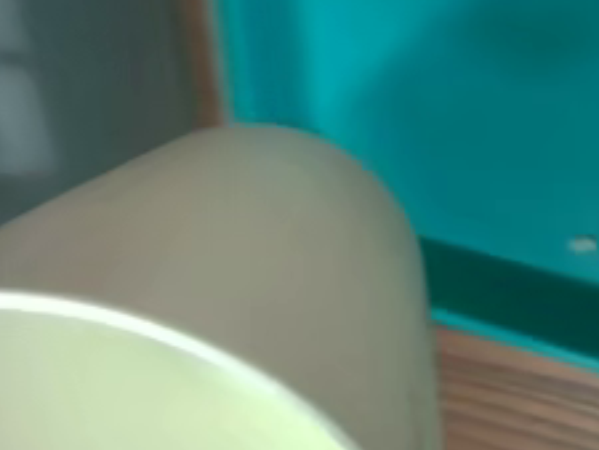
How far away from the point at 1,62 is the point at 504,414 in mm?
162

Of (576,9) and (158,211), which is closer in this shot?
(158,211)

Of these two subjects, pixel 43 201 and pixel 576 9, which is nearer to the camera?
pixel 576 9

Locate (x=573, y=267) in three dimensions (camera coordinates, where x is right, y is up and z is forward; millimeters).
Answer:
(68, -11, 206)

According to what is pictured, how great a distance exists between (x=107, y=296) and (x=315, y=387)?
0.020 m

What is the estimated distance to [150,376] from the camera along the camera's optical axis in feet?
0.455

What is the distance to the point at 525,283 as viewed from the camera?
0.696 ft

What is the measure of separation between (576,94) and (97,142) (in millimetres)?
127

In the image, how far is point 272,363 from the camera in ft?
0.262

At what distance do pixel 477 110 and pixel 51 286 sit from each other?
144 millimetres

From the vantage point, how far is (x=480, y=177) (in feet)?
0.696

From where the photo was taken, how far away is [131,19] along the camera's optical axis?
23.9 centimetres

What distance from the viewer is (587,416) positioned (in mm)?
228

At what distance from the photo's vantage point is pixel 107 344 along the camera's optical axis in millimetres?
133

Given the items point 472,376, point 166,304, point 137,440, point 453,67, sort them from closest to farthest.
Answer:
point 166,304 < point 137,440 < point 453,67 < point 472,376

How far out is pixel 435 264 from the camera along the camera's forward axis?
0.226m

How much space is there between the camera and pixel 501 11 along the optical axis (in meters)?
0.189

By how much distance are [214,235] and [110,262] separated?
0.014m

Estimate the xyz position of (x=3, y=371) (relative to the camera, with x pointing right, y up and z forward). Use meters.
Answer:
(-0.038, -0.019, 0.123)

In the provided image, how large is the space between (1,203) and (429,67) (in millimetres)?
110

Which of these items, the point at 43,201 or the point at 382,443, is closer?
the point at 382,443

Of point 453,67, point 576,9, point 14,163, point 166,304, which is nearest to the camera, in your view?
point 166,304

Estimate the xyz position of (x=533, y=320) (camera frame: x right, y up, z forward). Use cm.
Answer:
(5.8, -2.3, 20.6)
